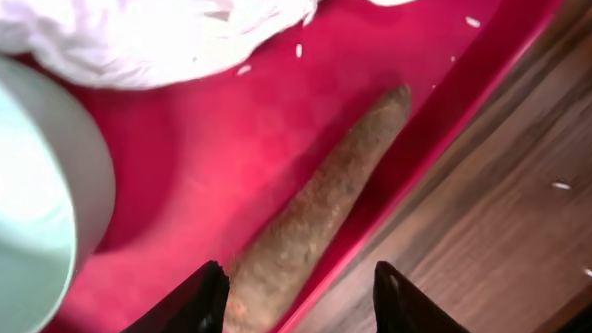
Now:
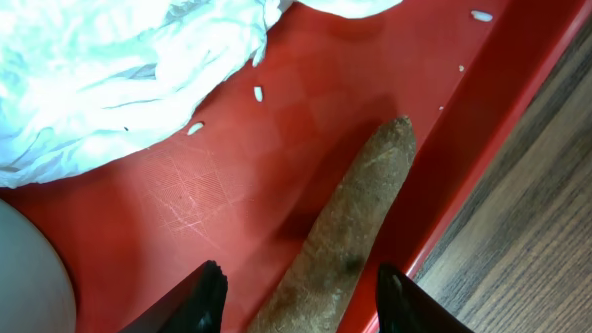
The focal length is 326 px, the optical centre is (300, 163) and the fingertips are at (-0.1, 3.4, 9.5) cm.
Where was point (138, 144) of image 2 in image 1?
[201, 72]
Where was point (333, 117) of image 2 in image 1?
[351, 79]
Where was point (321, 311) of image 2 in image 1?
[322, 221]
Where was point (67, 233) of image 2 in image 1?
[120, 139]
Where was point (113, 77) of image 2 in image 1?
[196, 14]
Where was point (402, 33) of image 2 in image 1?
[414, 25]
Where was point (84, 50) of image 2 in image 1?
out of view
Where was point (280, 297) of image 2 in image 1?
[290, 209]
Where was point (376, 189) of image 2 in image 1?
[378, 133]
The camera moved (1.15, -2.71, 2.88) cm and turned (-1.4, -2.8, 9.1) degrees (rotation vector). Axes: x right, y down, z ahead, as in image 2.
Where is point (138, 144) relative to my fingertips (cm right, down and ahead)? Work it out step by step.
Match in image 1: (201, 72)
Lens distortion: small
Corrected for the turn = (201, 72) rotated by (1.4, 2.8, -9.1) degrees = (204, 80)
Disparity in x = 204 - 138 = 66 px
Pixels from centre = 204 - 300 = -96 px
Depth = (focal length · move right - pixels from centre · move ahead) / disparity = (326 · 1.15 - (-96) · 2.88) / 66 = (374.9 - (-276.48)) / 66 = 651.38 / 66 = 9.9 cm
Right of the camera = (x - centre x) · depth / focal length = (138 - 300) · 9.9 / 326 = -4.9 cm
Down from the camera = (y - centre y) · depth / focal length = (144 - 163) · 9.9 / 326 = -0.6 cm
Offset = (right, down, depth) - fingertips = (-4.9, -0.6, 9.9) - (-0.1, 3.4, 9.5) = (-4.8, -4.0, 0.4) cm
Between the fingers? no
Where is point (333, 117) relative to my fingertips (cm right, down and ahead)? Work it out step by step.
Match in image 1: (351, 79)
Lens distortion: small
Corrected for the turn = (351, 79) rotated by (1.4, 2.8, -9.1) degrees = (353, 61)
Disparity in y = 61 - 117 = -56 px
Pixels from centre = 61 - 163 = -102 px
Depth = (focal length · move down - pixels from centre · move ahead) / disparity = (326 · (-2.71) - (-102) · 2.88) / (-56) = (-883.46 - (-293.76)) / (-56) = -589.7 / (-56) = 10.5 cm
Right of the camera = (x - centre x) · depth / focal length = (333 - 300) · 10.5 / 326 = 1.1 cm
Down from the camera = (y - centre y) · depth / focal length = (117 - 163) · 10.5 / 326 = -1.5 cm
Offset = (right, down, depth) - fingertips = (1.1, -1.5, 10.5) - (-0.1, 3.4, 9.5) = (1.2, -4.9, 1.0) cm
Between the fingers? no
